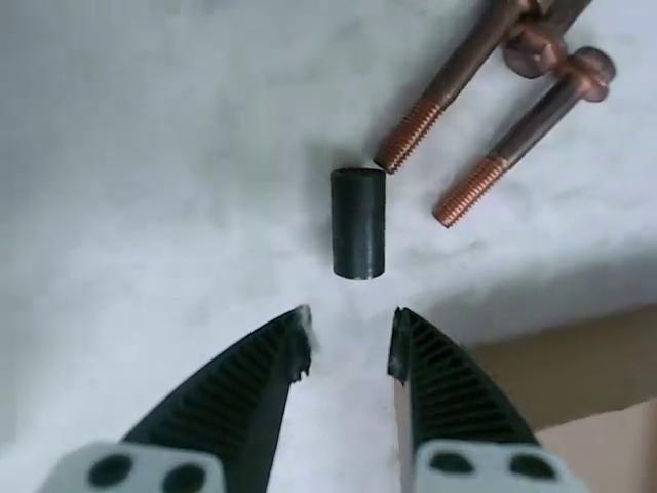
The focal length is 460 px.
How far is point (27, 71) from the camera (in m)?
0.132
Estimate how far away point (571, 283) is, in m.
0.204
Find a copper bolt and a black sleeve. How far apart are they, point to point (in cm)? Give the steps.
Copper bolt: at (457, 87), depth ≈ 15.6 cm
Black sleeve: at (359, 223), depth ≈ 15.1 cm
Difference across the image ≈ 5.6 cm
Depth difference = 15.6 - 15.1 = 0.5 cm
Distance = √(difference across the image² + depth difference²) = √(5.6² + 0.5²) = 5.6 cm
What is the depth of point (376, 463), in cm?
20.2
